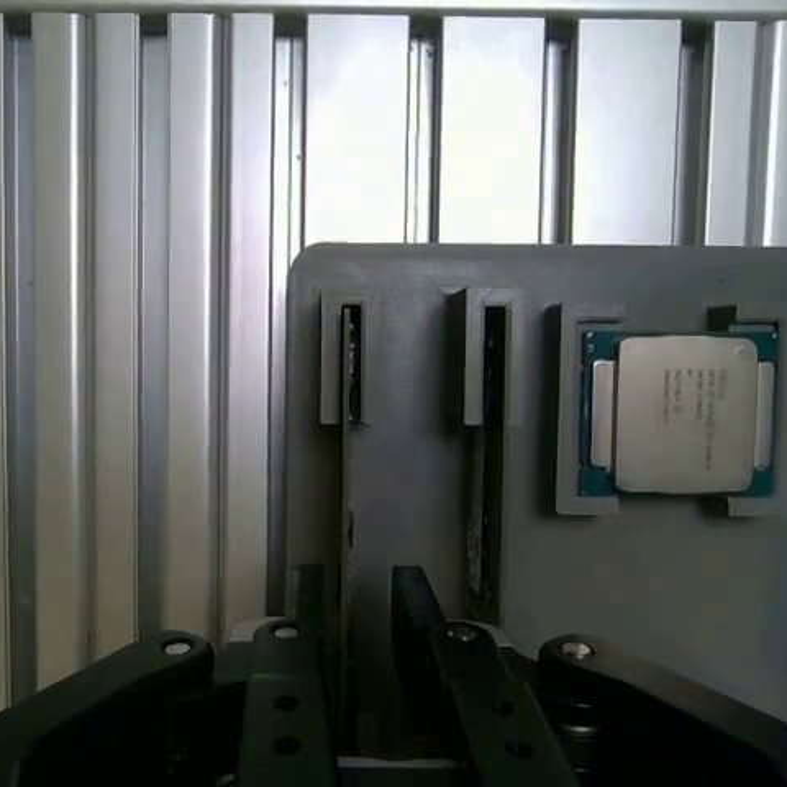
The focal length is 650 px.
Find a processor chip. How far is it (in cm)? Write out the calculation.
Pixel: (686, 389)
Endpoints: (683, 494), (687, 337)
Span in the image = √((687 − 683)² + (494 − 337)²) = 157 px
True span ≈ 4.2 cm
Distance = focal length × true span ÷ span in the image = 650 × 4.2 ÷ 157 = 17.4 cm
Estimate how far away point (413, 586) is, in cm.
14.0
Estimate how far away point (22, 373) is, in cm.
19.7
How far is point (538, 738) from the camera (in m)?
0.076
